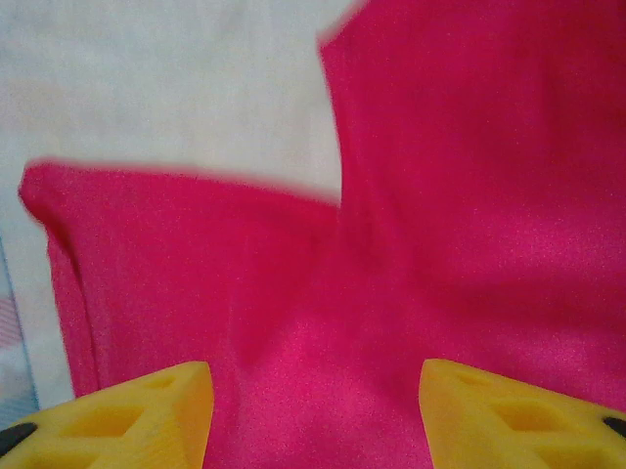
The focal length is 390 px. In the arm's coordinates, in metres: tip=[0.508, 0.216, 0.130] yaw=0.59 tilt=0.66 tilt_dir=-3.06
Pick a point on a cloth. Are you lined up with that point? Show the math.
Cloth: at (470, 248)
Where the gripper would land if it went straight down: (444, 278)
Error right in the image ≈ 0.011 m
Error up in the image ≈ 0.015 m
Image right, in the arm's axes = (cos(yaw), sin(yaw)) = (cos(0.59), sin(0.59)) = (0.831, 0.556)
Image up, in the arm's axes = (-sin(yaw), cos(yaw)) = (-0.556, 0.831)
Move = error right · image right + error up · image up = 0.011 · (0.831, 0.556) + 0.015 · (-0.556, 0.831) = (0.001, 0.019) m
New position = tip + move = (0.508, 0.216) + (0.001, 0.019) = (0.509, 0.235) m
Distance to move = √(0.001² + 0.019²) = 0.019 m
Lined up (within 0.02 m)? 0.019 < 0.02, so yes
